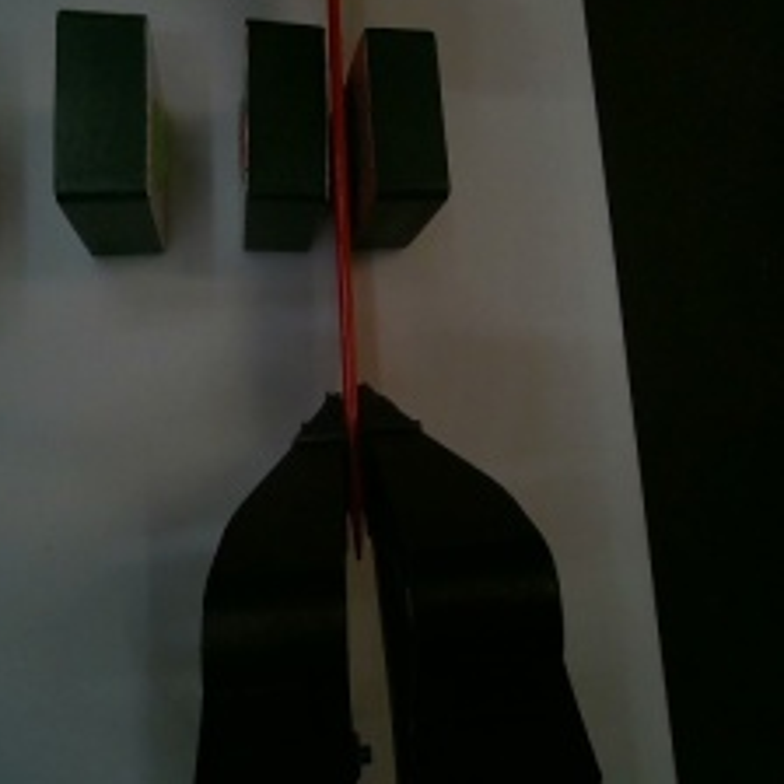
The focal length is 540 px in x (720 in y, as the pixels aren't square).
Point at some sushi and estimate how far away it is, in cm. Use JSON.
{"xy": [110, 138], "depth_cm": 11.7}
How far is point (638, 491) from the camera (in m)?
0.167
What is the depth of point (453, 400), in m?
0.160
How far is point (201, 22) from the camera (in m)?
0.160
